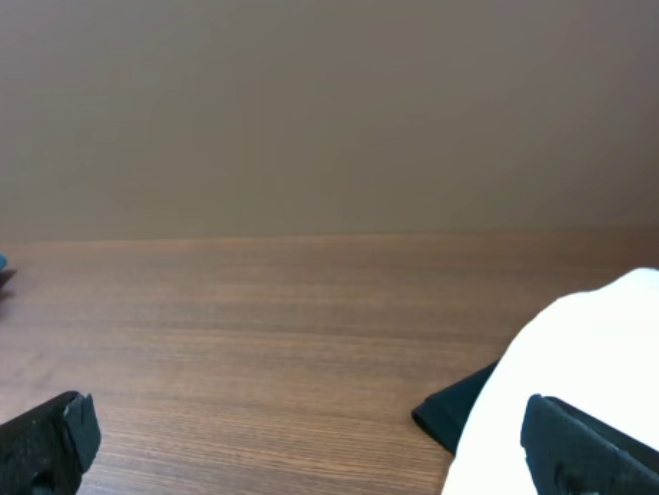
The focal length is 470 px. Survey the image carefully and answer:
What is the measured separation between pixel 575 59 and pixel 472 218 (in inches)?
8.11

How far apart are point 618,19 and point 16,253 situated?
2.862 feet

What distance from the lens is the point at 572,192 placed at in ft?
1.829

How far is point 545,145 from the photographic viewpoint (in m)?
0.538

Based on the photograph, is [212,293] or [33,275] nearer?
[212,293]

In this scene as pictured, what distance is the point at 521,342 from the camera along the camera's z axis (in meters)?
0.375

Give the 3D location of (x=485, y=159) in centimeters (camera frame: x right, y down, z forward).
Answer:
(18.5, -10.5, 55.9)

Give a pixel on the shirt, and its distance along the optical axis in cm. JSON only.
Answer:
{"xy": [629, 346], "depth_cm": 35.6}

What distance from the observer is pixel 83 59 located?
59.5 cm

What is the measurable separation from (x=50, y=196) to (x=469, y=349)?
2.183ft

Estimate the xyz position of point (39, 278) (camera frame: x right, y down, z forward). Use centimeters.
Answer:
(-40.8, 4.3, 63.2)

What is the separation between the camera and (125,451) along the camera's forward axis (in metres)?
0.335

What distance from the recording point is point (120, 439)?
0.346 m

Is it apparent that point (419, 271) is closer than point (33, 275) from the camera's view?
Yes

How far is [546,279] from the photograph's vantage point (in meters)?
0.483

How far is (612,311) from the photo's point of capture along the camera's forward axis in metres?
0.384

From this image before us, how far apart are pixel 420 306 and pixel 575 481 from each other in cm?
38.7

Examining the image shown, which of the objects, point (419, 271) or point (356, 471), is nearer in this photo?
point (356, 471)
